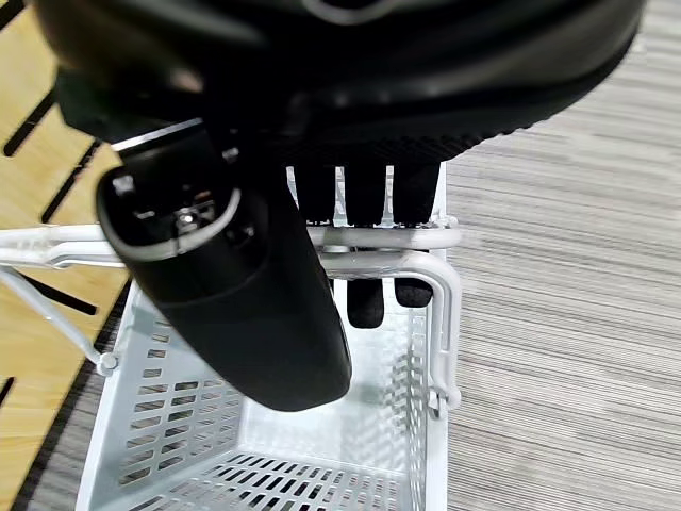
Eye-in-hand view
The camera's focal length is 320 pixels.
Between the point at 600,401 and the point at 322,248, which is further from where the shot was taken?

Between the point at 322,248 and the point at 600,401, the object deeper in the scene is the point at 600,401.

Need to know if the point at 250,442 is further from the camera than the point at 499,444.

No

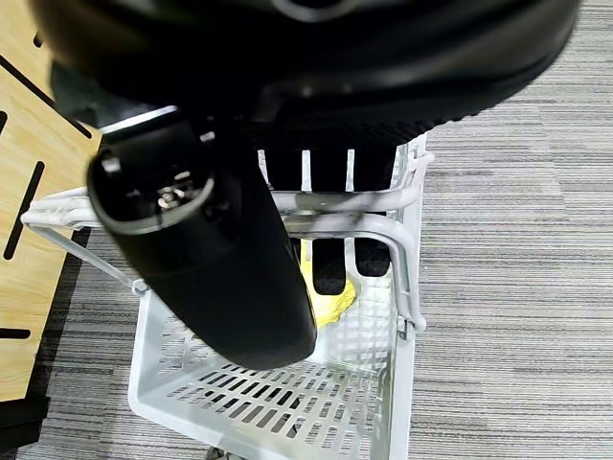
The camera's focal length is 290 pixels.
Between the point at 537,142 and the point at 214,298, which is further from where the shot was taken?

Between the point at 214,298 and the point at 537,142, the object deeper in the scene is the point at 537,142.

Need to know if the point at 478,229 is further from the camera than the point at 399,310.

Yes

